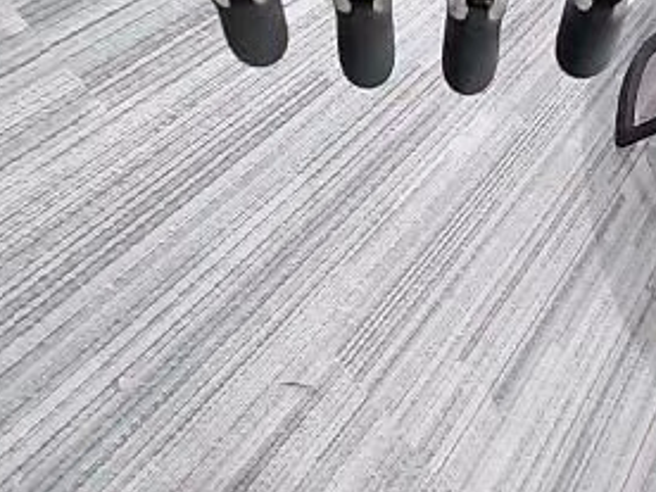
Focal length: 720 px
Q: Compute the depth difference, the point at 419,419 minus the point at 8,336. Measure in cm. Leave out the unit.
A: 14.3
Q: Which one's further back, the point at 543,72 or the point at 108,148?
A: point at 543,72
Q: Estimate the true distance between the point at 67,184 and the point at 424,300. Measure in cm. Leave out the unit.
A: 37.2
